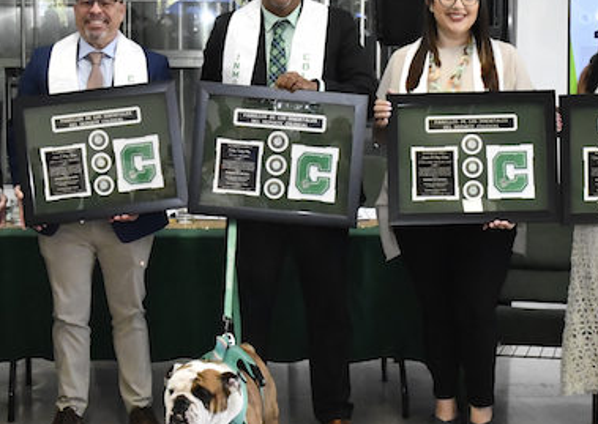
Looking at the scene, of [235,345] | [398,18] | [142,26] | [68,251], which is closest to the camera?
[235,345]

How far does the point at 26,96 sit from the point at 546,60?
4497 mm

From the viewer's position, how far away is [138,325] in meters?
3.79

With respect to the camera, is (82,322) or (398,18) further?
(398,18)

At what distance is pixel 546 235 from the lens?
14.5ft

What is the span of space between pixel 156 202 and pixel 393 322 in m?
1.17

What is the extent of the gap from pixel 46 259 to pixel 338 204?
40.2 inches

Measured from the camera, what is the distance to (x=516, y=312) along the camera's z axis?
4.12 m

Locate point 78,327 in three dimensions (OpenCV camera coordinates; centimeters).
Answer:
(-76, 40, 374)

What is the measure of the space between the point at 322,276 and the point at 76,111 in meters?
0.98

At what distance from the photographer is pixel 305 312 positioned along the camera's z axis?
4102 millimetres

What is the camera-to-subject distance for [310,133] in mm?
3493

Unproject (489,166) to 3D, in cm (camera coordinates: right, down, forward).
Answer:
(61, -15, 347)

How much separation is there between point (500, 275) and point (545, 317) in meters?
0.64

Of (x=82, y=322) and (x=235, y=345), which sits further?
(x=82, y=322)

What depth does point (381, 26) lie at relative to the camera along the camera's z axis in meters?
6.28

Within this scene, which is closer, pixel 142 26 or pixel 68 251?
pixel 68 251

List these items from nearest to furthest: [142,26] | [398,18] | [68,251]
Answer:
1. [68,251]
2. [398,18]
3. [142,26]

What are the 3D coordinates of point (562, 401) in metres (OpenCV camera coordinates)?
(1.07, 0.77, 4.46)

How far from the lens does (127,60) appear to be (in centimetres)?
369

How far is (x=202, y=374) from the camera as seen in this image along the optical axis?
2.80 m

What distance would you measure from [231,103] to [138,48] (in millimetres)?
454

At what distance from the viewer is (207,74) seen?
12.3 feet
